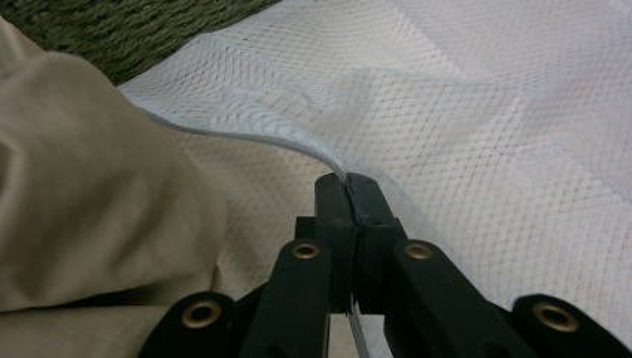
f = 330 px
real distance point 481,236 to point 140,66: 10 inches.
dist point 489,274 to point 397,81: 5 inches.
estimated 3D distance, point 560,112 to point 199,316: 10 inches.
